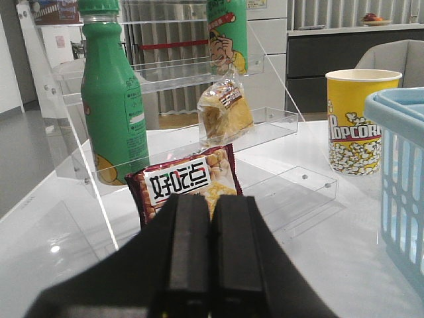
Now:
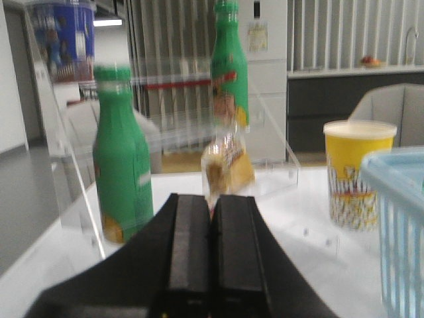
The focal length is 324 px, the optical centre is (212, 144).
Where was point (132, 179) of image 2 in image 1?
[124, 118]
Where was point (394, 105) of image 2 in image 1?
[397, 59]
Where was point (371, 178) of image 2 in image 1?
[376, 110]
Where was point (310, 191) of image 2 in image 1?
[309, 142]
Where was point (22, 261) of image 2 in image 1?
[19, 210]
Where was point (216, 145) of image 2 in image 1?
[213, 88]
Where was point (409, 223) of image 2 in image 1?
[415, 153]
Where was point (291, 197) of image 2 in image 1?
[290, 147]
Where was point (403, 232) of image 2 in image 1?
[407, 165]
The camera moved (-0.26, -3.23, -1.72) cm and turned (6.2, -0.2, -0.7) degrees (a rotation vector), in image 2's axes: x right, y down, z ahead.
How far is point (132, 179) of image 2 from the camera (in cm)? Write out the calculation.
In image 1: (124, 118)
Lens distortion: small
With the camera's turn undone = (124, 118) rotated by (-6.2, 0.2, 0.7) degrees = (126, 152)
Shift in y = 152 − 179 = -27 px
Pixels from centre = 152 − 144 = 8 px
Depth = (focal length × move down − pixels from centre × move ahead) / shift = (324 × (-3.23) − 8 × (-1.72)) / (-27) = (-1046.52 − (-13.76)) / (-27) = -1032.76 / (-27) = 38.3 cm
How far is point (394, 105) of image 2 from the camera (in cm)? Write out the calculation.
In image 1: (397, 59)
Lens distortion: small
With the camera's turn undone = (397, 59) rotated by (-6.2, 0.2, 0.7) degrees = (395, 98)
Shift in y = 98 − 105 = -7 px, too small to triangulate
Estimated depth ≈ 160.6 cm
